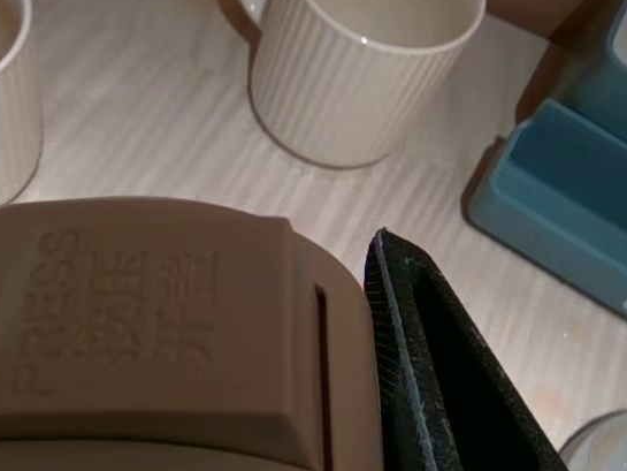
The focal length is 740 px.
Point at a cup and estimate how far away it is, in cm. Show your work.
Pixel: (351, 86)
Endpoints: (258, 48), (483, 14)
Span in pixels = √((483 − 258)² + (48 − 14)²) = 228 px
Real span ≈ 10.6 cm
Depth = focal length × real span / span in pixels = 740 × 10.6 / 228 = 34.4 cm
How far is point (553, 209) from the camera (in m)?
0.40
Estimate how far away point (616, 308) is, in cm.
38.8
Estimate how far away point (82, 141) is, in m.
0.37
